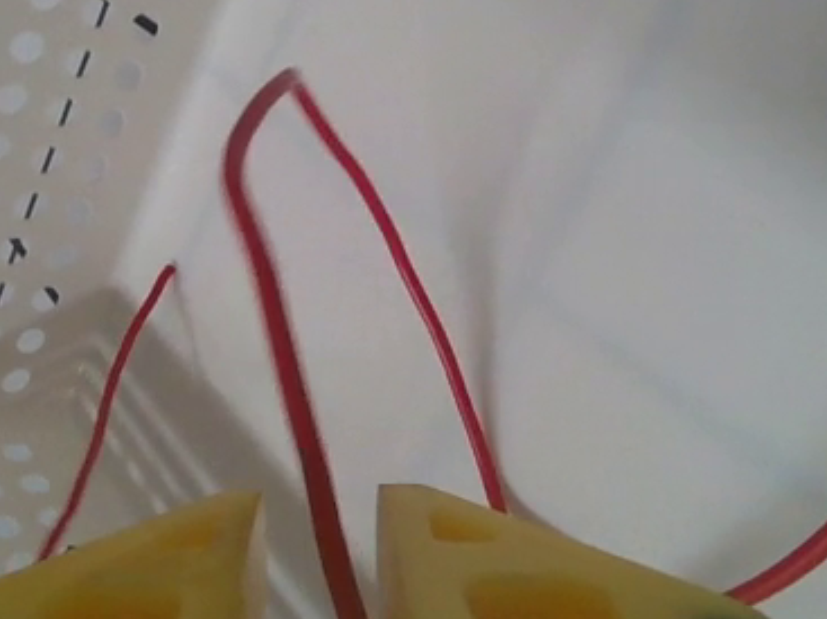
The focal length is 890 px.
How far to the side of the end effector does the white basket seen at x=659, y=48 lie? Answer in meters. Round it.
0.06 m right.

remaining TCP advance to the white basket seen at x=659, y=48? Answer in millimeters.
89 mm.

